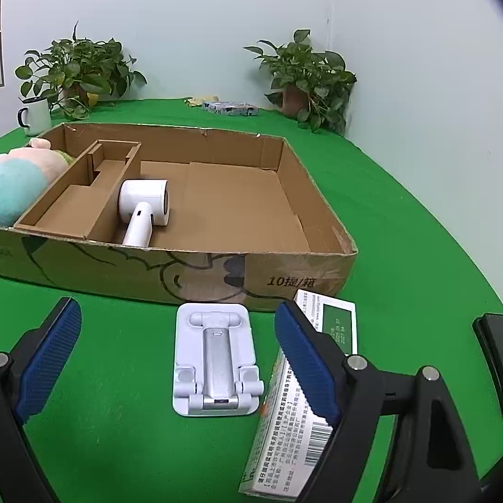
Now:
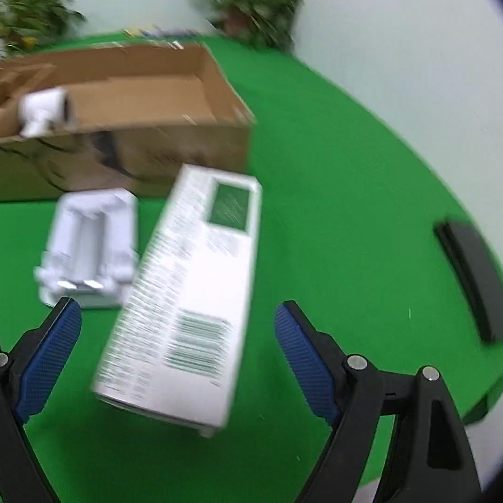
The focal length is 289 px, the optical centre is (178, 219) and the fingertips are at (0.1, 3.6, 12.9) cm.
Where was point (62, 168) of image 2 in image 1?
[184, 279]
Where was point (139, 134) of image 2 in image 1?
[263, 259]
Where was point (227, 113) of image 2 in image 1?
[325, 234]
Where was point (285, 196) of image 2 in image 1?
[365, 308]
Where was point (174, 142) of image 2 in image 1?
[293, 269]
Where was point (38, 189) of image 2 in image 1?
[152, 293]
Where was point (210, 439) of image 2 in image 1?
out of view
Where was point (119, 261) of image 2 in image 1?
[248, 376]
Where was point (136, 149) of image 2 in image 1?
[260, 273]
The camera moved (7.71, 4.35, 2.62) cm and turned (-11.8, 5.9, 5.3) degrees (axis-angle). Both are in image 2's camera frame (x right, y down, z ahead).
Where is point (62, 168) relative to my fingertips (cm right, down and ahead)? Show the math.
Match in image 1: (184, 279)
Lens distortion: too large to triangulate
Estimated depth ≈ 21.8 cm
Right of the camera ≈ -9.4 cm
Down from the camera ≈ -4.1 cm
Offset = (right, down, depth) - fingertips = (-9.4, -4.1, 21.8) - (0.1, 3.6, 12.9) = (-9.5, -7.7, 8.9) cm
Between the fingers? no
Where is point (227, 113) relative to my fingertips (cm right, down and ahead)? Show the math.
Match in image 1: (325, 234)
Lens distortion: too large to triangulate
Estimated depth ≈ 29.1 cm
Right of the camera ≈ 5.2 cm
Down from the camera ≈ -11.2 cm
Offset = (right, down, depth) - fingertips = (5.2, -11.2, 29.1) - (0.1, 3.6, 12.9) = (5.1, -14.8, 16.2) cm
Between the fingers? no
